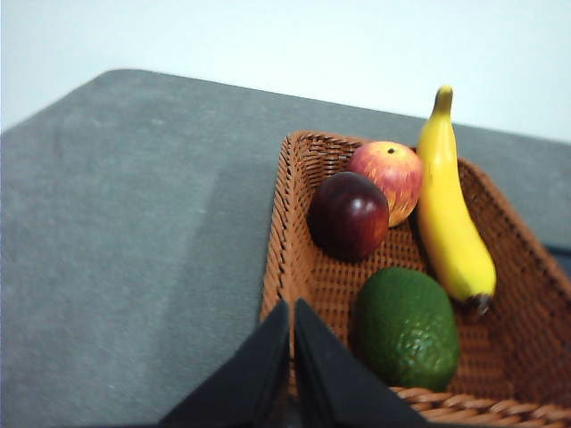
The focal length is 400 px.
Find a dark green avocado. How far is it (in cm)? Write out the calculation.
Pixel: (406, 329)
Edge pixels: (351, 320), (457, 334)
Span in pixels = √((457 - 351)² + (334 - 320)²) = 107 px
True span ≈ 6.0 cm
Distance from the camera = focal length · true span / span in pixels = 400 · 6.0 / 107 = 22.4 cm
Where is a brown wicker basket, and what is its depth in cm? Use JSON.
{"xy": [285, 232], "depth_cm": 25.4}
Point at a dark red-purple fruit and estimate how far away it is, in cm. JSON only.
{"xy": [348, 215], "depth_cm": 29.6}
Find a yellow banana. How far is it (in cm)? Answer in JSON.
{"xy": [451, 215], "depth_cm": 33.3}
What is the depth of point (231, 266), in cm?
30.9
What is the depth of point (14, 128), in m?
0.43
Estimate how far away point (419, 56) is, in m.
0.66
